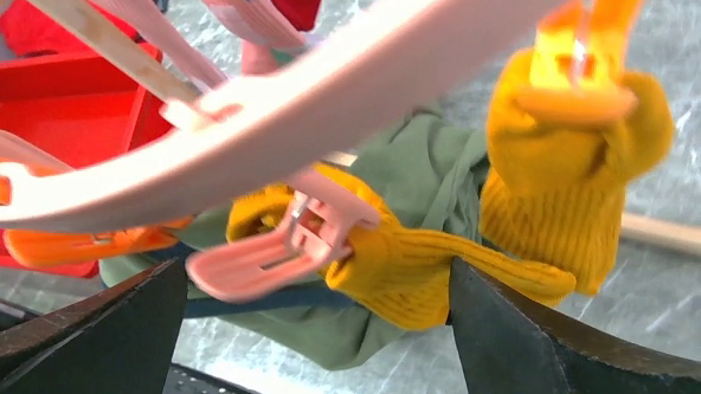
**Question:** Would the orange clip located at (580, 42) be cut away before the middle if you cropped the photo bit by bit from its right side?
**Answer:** yes

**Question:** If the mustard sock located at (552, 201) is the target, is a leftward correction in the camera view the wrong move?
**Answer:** yes

